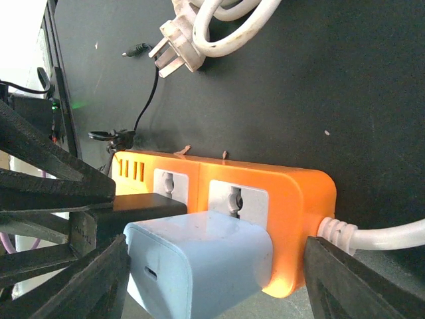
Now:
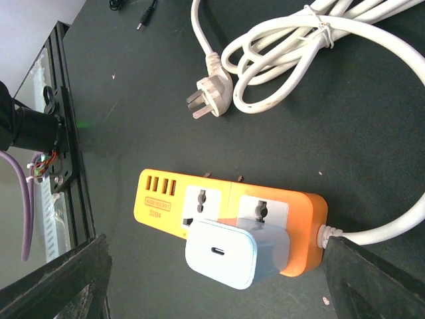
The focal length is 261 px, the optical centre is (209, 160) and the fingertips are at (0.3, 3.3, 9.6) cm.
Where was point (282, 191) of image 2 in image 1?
[260, 172]
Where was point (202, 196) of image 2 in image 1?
[172, 181]
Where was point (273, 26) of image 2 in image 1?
out of view
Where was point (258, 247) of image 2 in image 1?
[194, 274]
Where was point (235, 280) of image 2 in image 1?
out of view
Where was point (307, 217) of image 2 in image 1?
[295, 211]
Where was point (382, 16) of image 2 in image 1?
out of view
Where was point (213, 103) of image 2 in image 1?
[181, 53]
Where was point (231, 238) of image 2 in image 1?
[162, 256]
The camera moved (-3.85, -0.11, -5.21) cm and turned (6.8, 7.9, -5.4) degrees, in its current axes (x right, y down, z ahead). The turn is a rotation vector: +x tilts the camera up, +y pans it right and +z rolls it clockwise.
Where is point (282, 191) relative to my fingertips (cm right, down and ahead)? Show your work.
Same point in image 1: (260, 172)
Lens distortion: small
Without the rotation = (260, 172) rotated by (-6.8, -7.9, 5.4) degrees = (221, 206)
Disparity in x = 221 - 282 = -61 px
Pixels from centre = 221 - 209 = 12 px
Depth = (focal length * move right - pixels from centre * move ahead) / disparity = (261 * (-3.85) - 12 * (-5.21)) / (-61) = (-1004.85 - (-62.52)) / (-61) = -942.33 / (-61) = 15.4 cm
Right of the camera = (x - centre x) * depth / focal length = (282 - 209) * 15.4 / 261 = 4.3 cm
Down from the camera = (y - centre y) * depth / focal length = (191 - 160) * 15.4 / 261 = 1.8 cm
Offset = (right, down, depth) - fingertips = (4.3, 1.8, 15.4) - (0.3, 3.3, 9.6) = (4.0, -1.5, 5.8) cm
Between the fingers? no
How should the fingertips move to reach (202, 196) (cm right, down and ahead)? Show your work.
Same point in image 1: (172, 181)
Lens distortion: small
Without the rotation = (172, 181) rotated by (-6.8, -7.9, 5.4) degrees = (130, 208)
Disparity in x = 130 - 202 = -72 px
Pixels from centre = 130 - 209 = -79 px
Depth = (focal length * move right - pixels from centre * move ahead) / disparity = (261 * (-3.85) - (-79) * (-5.21)) / (-72) = (-1004.85 - 411.59) / (-72) = -1416.44 / (-72) = 19.7 cm
Right of the camera = (x - centre x) * depth / focal length = (202 - 209) * 19.7 / 261 = -0.5 cm
Down from the camera = (y - centre y) * depth / focal length = (196 - 160) * 19.7 / 261 = 2.7 cm
Offset = (right, down, depth) - fingertips = (-0.5, 2.7, 19.7) - (0.3, 3.3, 9.6) = (-0.8, -0.6, 10.1) cm
Between the fingers? no
